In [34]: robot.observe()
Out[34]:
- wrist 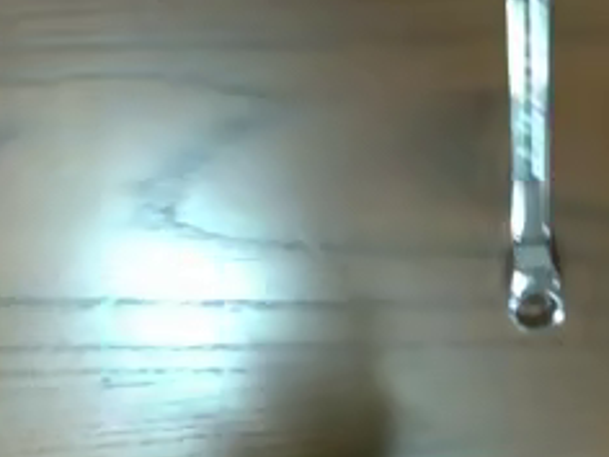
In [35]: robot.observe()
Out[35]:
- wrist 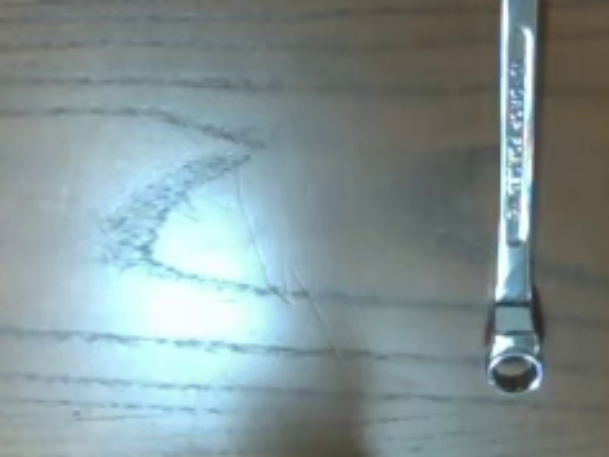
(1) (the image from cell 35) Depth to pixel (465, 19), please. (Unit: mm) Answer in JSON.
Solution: {"answer_mm": 233}
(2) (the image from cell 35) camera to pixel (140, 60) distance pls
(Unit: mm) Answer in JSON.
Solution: {"answer_mm": 248}
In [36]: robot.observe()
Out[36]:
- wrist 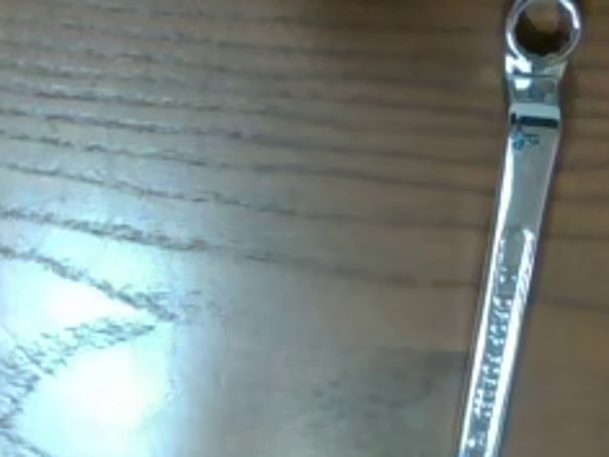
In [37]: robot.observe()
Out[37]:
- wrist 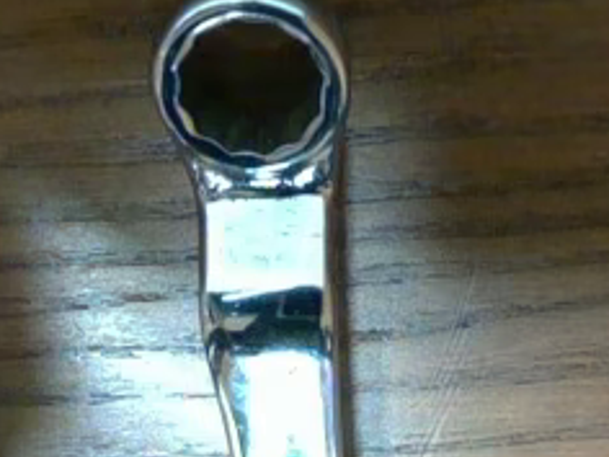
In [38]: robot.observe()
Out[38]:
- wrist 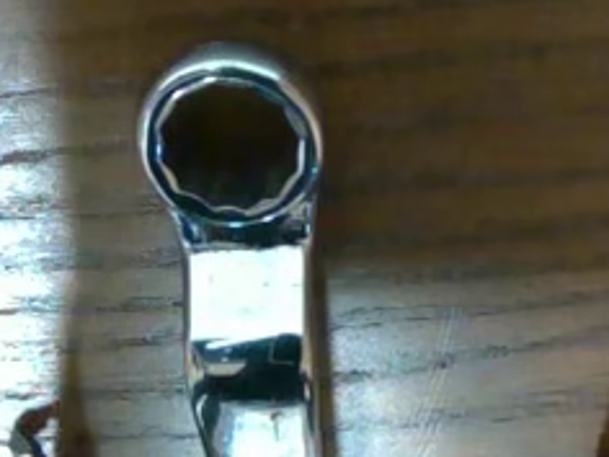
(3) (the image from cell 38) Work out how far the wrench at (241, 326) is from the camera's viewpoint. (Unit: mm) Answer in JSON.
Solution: {"answer_mm": 75}
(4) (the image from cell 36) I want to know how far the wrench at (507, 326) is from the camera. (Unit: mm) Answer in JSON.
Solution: {"answer_mm": 186}
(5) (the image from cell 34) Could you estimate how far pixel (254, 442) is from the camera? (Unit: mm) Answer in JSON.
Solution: {"answer_mm": 315}
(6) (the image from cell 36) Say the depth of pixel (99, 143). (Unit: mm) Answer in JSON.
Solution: {"answer_mm": 185}
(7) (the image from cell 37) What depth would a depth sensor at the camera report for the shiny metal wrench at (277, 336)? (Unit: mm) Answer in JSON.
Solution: {"answer_mm": 73}
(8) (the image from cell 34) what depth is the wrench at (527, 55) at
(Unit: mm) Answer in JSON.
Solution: {"answer_mm": 246}
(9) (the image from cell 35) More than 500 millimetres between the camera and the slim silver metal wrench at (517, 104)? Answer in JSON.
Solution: {"answer": false}
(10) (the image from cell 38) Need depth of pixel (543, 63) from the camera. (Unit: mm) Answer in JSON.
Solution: {"answer_mm": 73}
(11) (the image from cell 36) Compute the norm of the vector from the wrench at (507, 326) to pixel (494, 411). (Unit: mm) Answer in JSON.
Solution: {"answer_mm": 23}
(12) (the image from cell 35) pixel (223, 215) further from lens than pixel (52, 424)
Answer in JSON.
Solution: {"answer": false}
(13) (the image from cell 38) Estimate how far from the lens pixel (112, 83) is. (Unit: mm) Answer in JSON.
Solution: {"answer_mm": 75}
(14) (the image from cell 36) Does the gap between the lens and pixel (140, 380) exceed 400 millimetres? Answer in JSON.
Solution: {"answer": false}
